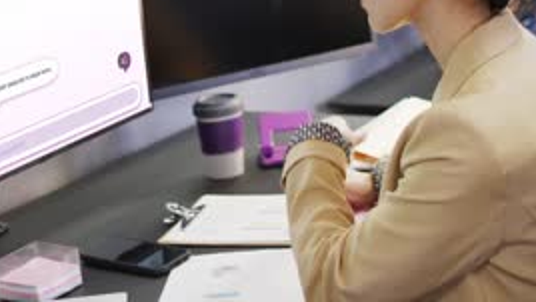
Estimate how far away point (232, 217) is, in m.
1.735
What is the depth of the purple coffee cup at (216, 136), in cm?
198.2
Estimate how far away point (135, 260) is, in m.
1.655
